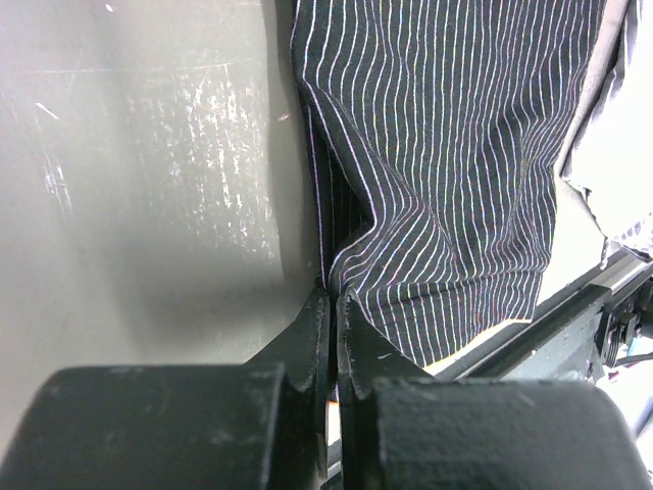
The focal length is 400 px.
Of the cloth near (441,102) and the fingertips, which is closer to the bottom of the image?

the fingertips

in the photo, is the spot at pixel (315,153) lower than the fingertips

no

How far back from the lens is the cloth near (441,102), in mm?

158 mm

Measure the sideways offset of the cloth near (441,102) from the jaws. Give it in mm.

42 mm to the right

